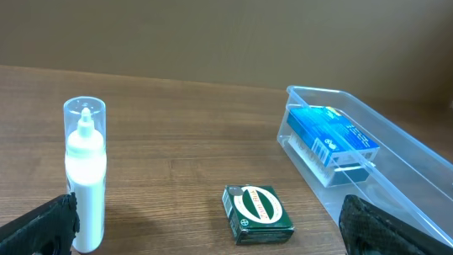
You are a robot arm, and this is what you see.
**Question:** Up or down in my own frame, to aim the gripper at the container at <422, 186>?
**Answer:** Down.

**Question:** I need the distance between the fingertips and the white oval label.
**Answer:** 8.5 in.

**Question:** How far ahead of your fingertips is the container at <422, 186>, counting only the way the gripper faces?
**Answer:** 8.2 in.

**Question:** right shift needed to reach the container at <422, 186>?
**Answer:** Yes.

